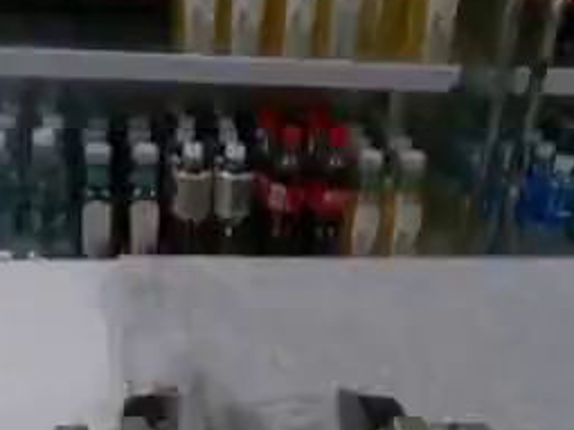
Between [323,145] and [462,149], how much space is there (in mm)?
216

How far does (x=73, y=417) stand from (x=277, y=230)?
0.961 metres

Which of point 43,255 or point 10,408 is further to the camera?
point 43,255

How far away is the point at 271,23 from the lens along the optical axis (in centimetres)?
110.2

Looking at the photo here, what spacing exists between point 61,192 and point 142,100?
0.272 m

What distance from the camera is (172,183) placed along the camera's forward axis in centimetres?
115.4

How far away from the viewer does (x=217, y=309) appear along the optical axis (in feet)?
1.101

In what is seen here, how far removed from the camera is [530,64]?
41.77 inches

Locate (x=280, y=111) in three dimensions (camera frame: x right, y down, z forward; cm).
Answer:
(-1.5, -17.2, 125.3)

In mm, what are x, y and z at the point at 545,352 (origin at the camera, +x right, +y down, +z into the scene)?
(112, 60, 336)

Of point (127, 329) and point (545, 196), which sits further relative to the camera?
point (545, 196)

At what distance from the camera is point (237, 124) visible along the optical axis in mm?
1275

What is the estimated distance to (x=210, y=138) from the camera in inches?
47.79

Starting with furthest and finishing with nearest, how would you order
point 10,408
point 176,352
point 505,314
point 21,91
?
point 21,91 > point 505,314 > point 176,352 > point 10,408

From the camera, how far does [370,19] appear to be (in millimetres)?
1126

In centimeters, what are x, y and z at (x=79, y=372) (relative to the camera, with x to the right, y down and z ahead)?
(-8.2, 6.2, 28.4)

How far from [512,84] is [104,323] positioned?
2.929 feet

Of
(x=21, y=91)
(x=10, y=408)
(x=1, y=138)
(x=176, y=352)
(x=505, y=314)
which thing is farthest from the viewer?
(x=21, y=91)

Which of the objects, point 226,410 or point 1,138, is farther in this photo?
point 1,138

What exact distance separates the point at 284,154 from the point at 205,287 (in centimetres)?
82.4

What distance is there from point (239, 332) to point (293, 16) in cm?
84.5

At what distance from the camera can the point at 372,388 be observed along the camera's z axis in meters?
0.298

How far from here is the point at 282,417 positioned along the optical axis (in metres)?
0.274
